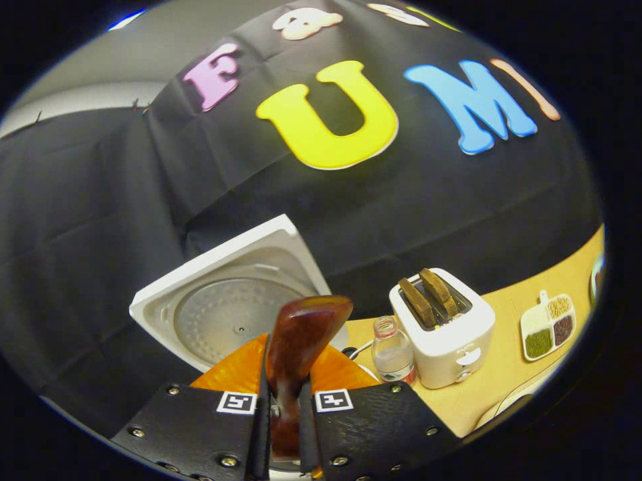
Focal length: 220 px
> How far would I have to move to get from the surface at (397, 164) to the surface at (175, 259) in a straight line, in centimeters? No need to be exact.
80 cm
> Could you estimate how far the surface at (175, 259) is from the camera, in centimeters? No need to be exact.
Its depth is about 67 cm.
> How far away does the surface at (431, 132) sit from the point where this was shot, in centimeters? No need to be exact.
41 cm, roughly.
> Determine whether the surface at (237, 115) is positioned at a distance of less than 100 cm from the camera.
Yes
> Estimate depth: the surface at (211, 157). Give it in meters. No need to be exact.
0.59 m from the camera.
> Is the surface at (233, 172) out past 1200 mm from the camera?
No
